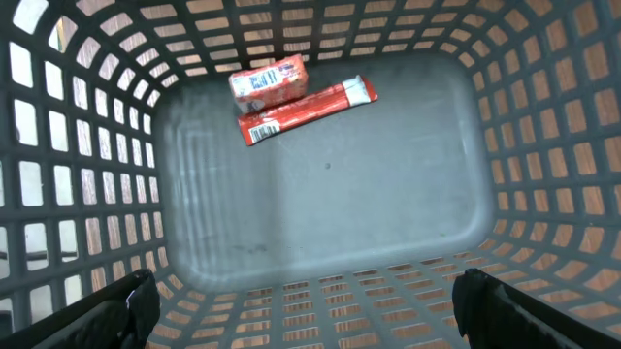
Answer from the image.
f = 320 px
### When laying out callouts, which side of the barcode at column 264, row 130, left or right, is farther from the gripper?
left

### Suppose the picture is rotated 360 degrees. Which side of the gripper would the barcode then be on, left or right?
left

